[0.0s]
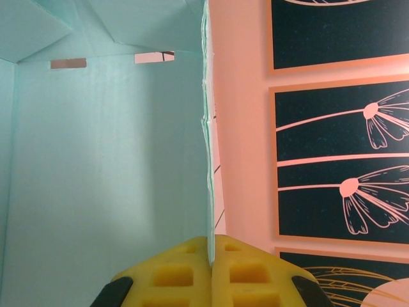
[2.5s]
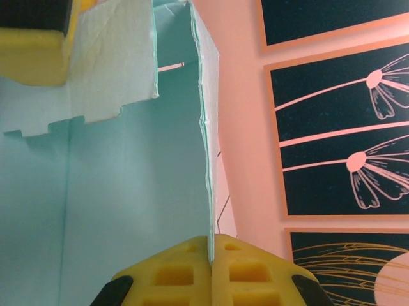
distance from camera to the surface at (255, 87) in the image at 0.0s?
49.3 cm

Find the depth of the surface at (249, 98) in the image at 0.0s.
50.1 cm

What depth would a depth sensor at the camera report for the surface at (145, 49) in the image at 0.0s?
14.7 cm

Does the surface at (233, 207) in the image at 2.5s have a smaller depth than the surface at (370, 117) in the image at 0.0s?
No

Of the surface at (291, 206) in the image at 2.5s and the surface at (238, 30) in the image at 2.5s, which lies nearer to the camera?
The surface at (238, 30) in the image at 2.5s

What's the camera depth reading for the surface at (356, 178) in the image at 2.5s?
48.1 cm

